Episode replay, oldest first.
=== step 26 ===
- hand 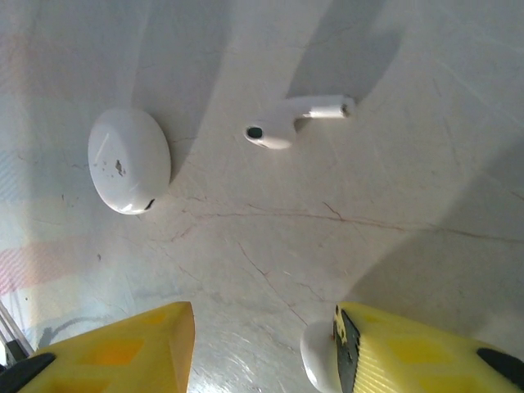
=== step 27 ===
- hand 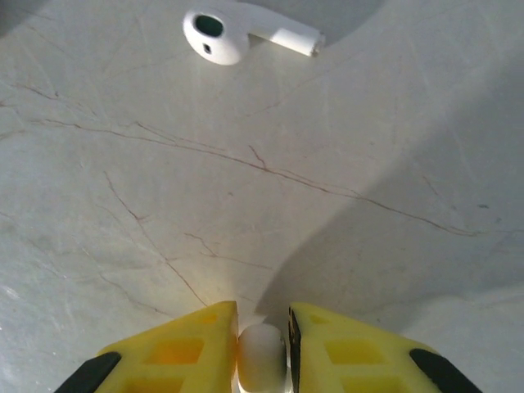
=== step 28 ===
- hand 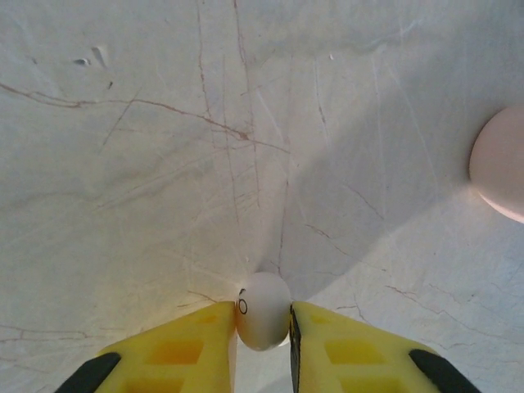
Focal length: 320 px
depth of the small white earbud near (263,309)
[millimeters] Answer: 85
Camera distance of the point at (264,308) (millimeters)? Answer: 85
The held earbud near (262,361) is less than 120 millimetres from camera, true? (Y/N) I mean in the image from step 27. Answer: Y
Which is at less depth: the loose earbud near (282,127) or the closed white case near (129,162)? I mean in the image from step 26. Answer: loose earbud
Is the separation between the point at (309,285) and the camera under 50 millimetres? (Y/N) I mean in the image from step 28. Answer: N
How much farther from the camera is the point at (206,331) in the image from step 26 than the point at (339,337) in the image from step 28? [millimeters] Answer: 80
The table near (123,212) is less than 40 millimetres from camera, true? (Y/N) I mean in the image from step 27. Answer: N
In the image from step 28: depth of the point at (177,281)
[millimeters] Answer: 85
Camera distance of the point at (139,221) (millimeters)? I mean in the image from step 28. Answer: 75
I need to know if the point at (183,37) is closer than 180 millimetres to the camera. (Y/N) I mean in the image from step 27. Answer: Y
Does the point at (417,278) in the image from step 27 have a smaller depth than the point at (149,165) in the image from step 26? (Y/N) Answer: Y
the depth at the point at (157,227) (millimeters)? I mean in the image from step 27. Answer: 93
